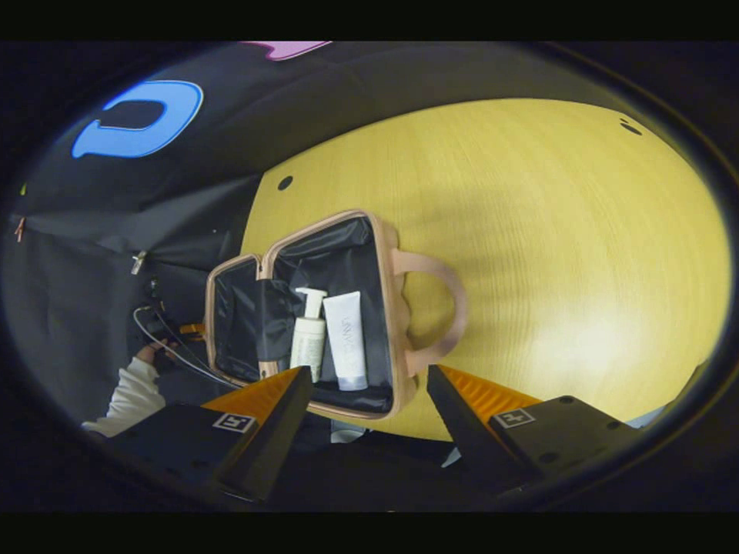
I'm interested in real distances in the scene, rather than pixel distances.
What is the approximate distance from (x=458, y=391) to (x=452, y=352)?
15.2cm

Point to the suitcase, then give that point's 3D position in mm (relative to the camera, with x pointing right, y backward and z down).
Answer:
(347, 269), at (-32, -343, -12)

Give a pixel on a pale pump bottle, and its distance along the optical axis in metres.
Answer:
(309, 338), 0.333 metres

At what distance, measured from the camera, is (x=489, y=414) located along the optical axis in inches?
2.88

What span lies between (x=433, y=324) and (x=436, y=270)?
0.242ft

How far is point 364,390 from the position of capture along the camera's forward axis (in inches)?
10.94

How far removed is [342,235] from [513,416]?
30.2 cm

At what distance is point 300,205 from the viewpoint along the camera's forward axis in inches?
18.23

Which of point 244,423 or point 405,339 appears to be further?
point 405,339

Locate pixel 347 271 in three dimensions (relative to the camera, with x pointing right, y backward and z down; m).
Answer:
(-0.032, -0.343, -0.008)

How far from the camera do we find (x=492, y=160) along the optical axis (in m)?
0.258

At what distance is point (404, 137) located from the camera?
1.149 ft

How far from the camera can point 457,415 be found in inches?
3.31

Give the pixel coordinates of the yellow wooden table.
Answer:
(560, 231)

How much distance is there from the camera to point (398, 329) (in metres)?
0.229

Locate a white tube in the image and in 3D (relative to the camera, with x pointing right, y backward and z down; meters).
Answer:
[346,350], at (-0.031, -0.306, 0.114)

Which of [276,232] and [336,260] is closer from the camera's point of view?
[336,260]

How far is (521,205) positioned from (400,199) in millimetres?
177

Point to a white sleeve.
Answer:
(133, 392)

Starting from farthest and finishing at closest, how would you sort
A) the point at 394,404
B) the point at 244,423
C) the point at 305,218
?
1. the point at 305,218
2. the point at 394,404
3. the point at 244,423

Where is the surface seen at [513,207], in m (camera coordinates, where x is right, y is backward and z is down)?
(0.181, -0.236, -0.104)

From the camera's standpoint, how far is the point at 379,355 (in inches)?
11.52
